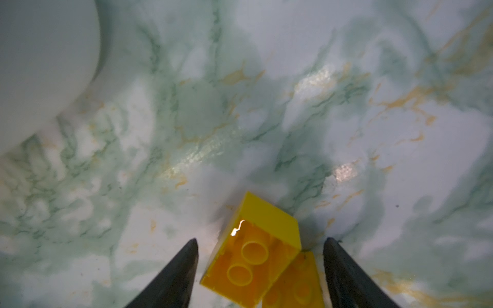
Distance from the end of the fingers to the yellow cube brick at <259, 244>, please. 1.8 centimetres
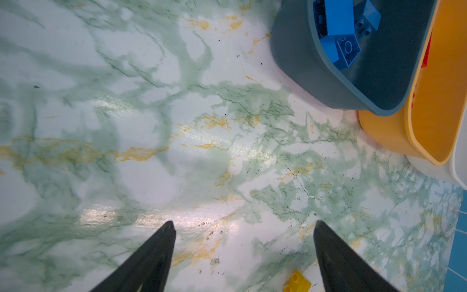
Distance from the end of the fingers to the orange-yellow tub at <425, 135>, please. 35.9 centimetres
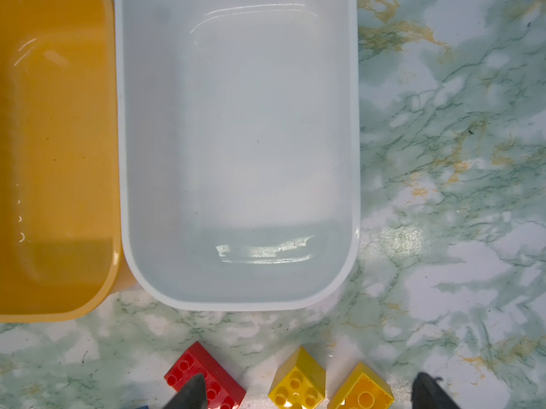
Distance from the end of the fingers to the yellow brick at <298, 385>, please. 13.0 centimetres
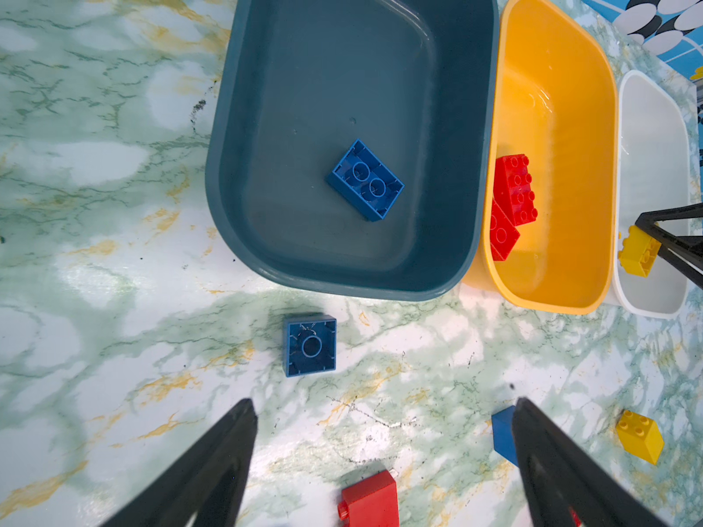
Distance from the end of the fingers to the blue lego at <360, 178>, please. 15.9 centimetres
